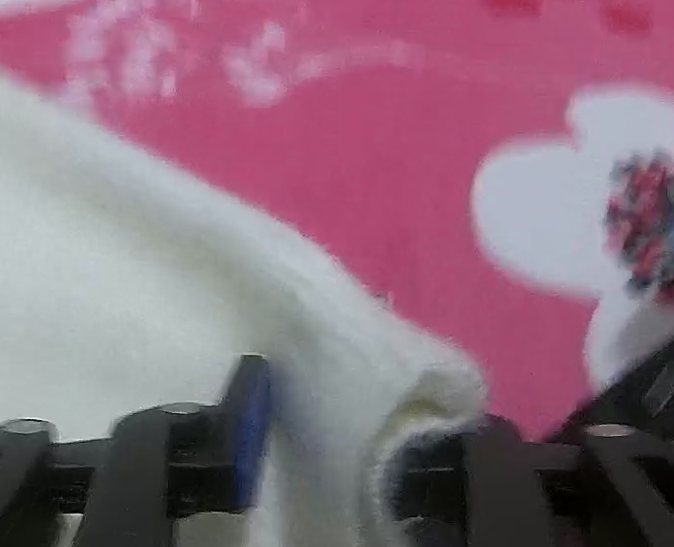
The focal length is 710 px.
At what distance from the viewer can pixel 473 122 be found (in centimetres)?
33.4

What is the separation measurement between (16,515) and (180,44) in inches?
11.94

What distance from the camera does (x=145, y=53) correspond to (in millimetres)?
332

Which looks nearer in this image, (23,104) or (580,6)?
(23,104)

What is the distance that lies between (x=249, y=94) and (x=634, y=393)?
235mm

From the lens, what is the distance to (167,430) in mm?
96

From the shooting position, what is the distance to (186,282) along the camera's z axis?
5.88 inches

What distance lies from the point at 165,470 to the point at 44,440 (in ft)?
0.061

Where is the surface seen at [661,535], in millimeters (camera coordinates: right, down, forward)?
(35, 29, 69)

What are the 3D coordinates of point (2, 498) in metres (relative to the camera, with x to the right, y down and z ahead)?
(-0.038, 0.027, 0.074)

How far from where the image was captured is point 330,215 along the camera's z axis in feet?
0.917

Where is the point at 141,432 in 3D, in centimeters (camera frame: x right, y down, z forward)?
(-2.7, 2.2, 9.5)

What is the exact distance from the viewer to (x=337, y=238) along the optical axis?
0.272 meters

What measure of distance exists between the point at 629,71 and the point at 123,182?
348 mm

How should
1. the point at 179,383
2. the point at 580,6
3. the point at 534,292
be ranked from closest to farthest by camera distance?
the point at 179,383 < the point at 534,292 < the point at 580,6

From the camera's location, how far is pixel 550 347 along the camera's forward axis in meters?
0.253

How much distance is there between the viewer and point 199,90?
1.041 feet

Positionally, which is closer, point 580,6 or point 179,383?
point 179,383

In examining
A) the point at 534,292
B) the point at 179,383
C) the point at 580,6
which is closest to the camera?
the point at 179,383

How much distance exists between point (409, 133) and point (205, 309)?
19.6cm

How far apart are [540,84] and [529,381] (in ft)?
0.628

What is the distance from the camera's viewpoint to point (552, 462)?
0.096m

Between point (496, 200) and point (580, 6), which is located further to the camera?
point (580, 6)
